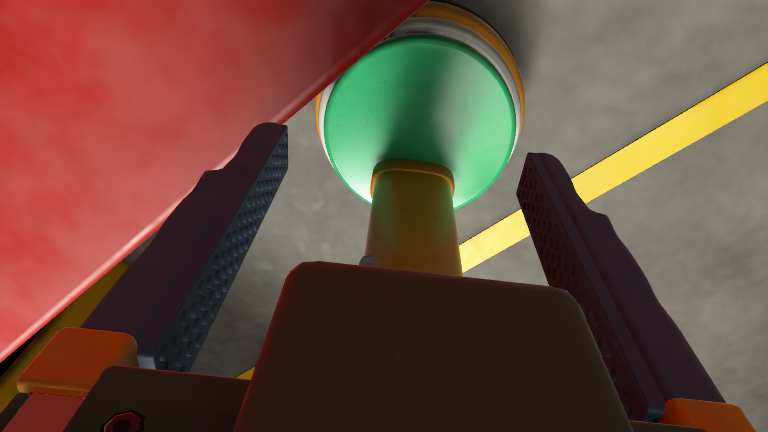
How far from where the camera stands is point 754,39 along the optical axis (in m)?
0.947

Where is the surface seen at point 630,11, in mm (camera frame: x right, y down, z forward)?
(476, -395, 931)

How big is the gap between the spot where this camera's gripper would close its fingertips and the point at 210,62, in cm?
15.2

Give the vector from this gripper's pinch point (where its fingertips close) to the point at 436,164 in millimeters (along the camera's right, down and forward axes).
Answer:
(91, -77, 732)

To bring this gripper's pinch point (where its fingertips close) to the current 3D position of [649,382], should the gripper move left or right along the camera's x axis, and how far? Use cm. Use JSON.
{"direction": "right", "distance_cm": 3.9}

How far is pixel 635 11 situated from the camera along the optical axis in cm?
93.1

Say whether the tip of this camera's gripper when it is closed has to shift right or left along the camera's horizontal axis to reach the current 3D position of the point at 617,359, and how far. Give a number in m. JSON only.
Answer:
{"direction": "right", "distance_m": 0.037}

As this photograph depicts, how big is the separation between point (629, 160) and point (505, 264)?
15.39 inches

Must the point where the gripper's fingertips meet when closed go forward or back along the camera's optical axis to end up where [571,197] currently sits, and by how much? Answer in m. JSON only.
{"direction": "back", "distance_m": 0.031}

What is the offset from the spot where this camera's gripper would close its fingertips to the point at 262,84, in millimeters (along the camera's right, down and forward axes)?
(-74, -53, 99)

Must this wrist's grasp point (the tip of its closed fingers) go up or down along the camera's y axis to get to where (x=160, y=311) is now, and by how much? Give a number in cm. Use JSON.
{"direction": "down", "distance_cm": 3.6}

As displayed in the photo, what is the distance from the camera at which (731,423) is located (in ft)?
0.247

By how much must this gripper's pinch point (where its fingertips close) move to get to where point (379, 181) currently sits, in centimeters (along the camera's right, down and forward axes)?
(-1.5, -4.2, 68.9)

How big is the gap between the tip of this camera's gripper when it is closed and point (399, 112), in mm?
707

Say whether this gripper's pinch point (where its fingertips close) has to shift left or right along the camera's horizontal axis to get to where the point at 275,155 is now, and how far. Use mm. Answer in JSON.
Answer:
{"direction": "left", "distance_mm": 40}

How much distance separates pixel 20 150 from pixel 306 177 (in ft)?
2.851

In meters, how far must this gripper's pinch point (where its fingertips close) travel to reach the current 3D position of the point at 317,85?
0.120

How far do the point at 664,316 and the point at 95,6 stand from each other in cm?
28.5

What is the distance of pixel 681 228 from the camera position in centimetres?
118.8

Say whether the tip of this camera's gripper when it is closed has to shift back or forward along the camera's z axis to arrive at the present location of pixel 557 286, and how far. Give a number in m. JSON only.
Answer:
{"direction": "back", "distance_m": 0.044}
